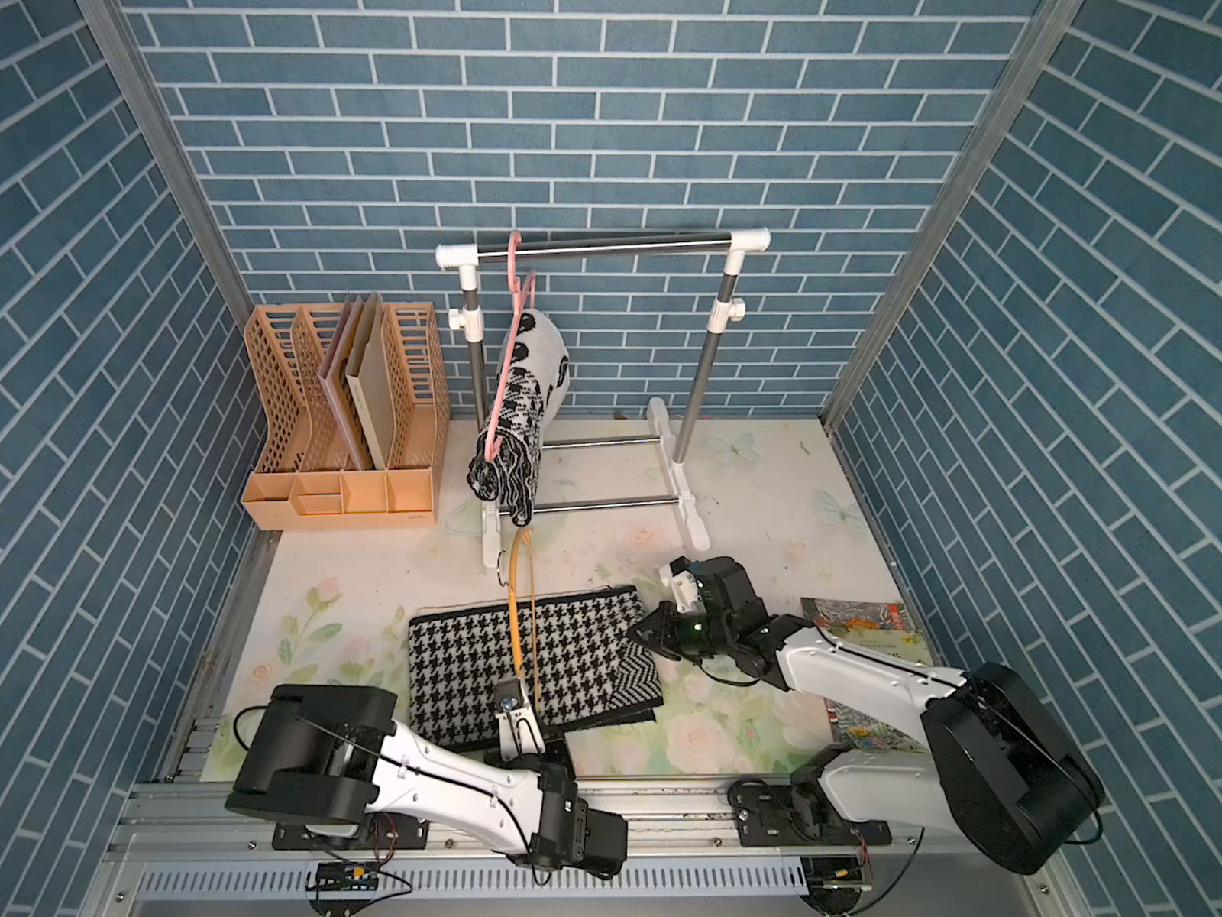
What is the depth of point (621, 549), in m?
1.027
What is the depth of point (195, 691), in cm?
90.5
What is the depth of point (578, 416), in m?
1.269
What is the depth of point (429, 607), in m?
0.937
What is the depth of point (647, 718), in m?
0.828
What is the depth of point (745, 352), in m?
1.143
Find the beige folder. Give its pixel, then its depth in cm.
(371, 390), 89.2 cm
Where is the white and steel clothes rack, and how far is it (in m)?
(469, 325), 0.798 m
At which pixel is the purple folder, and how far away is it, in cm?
(346, 318), 95.9 cm
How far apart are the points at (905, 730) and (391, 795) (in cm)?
44.5
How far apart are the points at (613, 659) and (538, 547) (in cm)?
25.2
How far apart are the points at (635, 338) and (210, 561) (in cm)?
86.9
